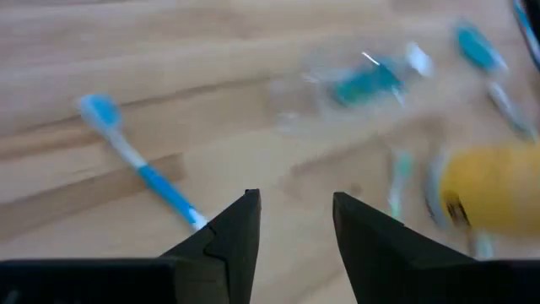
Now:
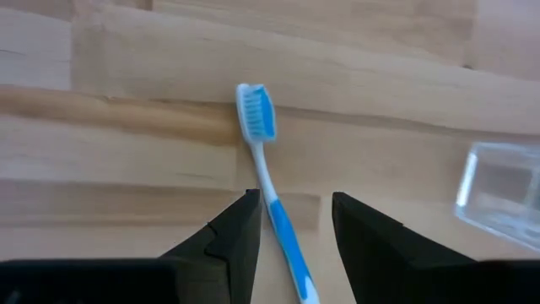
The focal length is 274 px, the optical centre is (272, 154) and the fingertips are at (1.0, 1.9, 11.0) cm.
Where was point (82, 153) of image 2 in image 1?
out of view
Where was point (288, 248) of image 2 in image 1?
[169, 195]
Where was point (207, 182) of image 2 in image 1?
[86, 173]
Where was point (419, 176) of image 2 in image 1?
[243, 115]
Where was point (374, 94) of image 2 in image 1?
[186, 74]
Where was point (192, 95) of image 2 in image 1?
[48, 117]
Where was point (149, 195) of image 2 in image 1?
[43, 197]
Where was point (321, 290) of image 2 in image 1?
[205, 214]
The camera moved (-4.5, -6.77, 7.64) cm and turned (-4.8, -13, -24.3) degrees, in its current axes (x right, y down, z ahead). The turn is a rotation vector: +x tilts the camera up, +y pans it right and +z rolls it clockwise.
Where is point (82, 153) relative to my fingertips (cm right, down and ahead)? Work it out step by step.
In image 1: out of view, so can't triangulate
Estimated depth ~ 13.8 cm
Right of the camera = (x - centre x) * depth / focal length = (82 - 272) * 13.8 / 274 = -9.6 cm
Down from the camera = (y - centre y) * depth / focal length = (153 - 154) * 13.8 / 274 = -0.1 cm
From the fingertips = (right, down, depth) - fingertips = (-9.6, -0.1, 13.8) - (1.0, 1.9, 11.0) = (-10.6, -2.0, 2.8) cm
Would the fingertips close on that exact spot? no
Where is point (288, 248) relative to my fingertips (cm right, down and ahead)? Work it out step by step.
In image 1: (169, 195)
Lens distortion: small
With the camera's turn undone = (169, 195) rotated by (4.8, 13, 24.3) degrees = (232, 140)
Disparity in y = 140 - 248 = -108 px
Pixels from centre = 140 - 154 = -14 px
Depth = (focal length * move down - pixels from centre * move ahead) / disparity = (274 * (-6.77) - (-14) * 7.64) / (-108) = (-1854.98 - (-106.96)) / (-108) = -1748.02 / (-108) = 16.2 cm
Right of the camera = (x - centre x) * depth / focal length = (288 - 272) * 16.2 / 274 = 0.9 cm
Down from the camera = (y - centre y) * depth / focal length = (248 - 154) * 16.2 / 274 = 5.6 cm
From the fingertips = (right, down, depth) - fingertips = (0.9, 5.6, 16.2) - (1.0, 1.9, 11.0) = (-0.1, 3.7, 5.2) cm
Would the fingertips close on that exact spot? no
